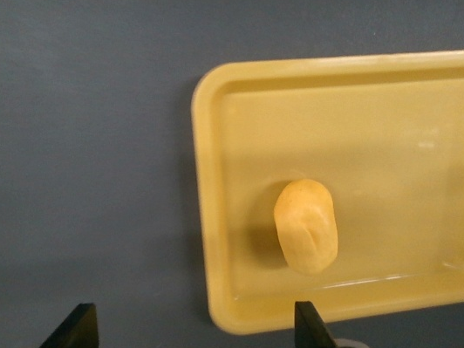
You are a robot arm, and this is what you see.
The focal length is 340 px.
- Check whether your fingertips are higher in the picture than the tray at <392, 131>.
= No.
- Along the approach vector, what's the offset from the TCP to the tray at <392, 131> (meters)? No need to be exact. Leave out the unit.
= 0.19
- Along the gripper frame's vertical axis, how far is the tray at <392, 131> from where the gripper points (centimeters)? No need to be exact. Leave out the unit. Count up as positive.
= 11
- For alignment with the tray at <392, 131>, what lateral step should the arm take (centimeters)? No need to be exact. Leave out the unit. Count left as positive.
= -19
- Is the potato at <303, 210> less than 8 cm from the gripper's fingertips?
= No.
